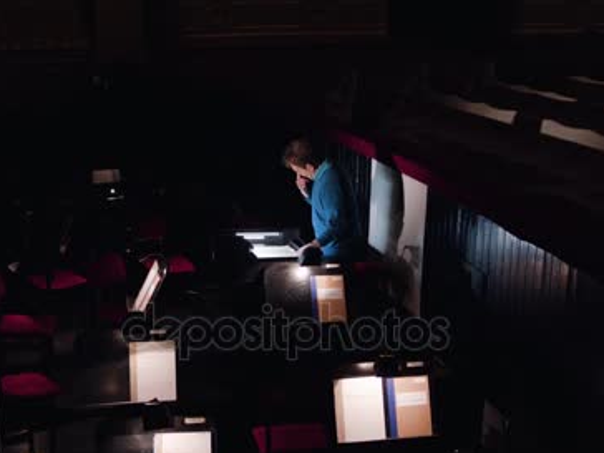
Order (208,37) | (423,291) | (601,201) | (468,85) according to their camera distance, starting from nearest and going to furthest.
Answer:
(601,201)
(423,291)
(468,85)
(208,37)

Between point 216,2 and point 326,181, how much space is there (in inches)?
226

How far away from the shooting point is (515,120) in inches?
360

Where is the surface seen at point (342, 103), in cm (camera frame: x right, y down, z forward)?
(44, -132, 1139)

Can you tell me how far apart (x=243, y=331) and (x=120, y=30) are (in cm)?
759

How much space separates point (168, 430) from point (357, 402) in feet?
4.14

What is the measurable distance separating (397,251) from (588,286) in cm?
416

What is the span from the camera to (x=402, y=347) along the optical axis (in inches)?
315

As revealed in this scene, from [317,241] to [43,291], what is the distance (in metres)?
3.59

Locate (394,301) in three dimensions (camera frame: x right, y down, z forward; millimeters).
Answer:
(908, 736, 10445)

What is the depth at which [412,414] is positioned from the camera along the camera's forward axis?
21.5 ft

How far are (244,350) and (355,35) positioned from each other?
7599 mm

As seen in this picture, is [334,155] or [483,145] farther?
[334,155]

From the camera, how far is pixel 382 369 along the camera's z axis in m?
6.47

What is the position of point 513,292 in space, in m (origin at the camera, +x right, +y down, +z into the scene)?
(1.54, 0.48, 7.75)

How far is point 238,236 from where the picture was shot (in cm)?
1074

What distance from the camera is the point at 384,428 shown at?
257 inches

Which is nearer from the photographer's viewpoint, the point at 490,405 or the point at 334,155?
the point at 490,405

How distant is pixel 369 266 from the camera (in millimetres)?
10285

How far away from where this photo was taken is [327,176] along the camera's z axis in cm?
979

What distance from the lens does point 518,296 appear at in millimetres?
7654

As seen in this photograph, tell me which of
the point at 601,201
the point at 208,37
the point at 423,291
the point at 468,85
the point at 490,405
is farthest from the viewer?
the point at 208,37

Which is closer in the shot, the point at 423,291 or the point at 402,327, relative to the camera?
the point at 402,327
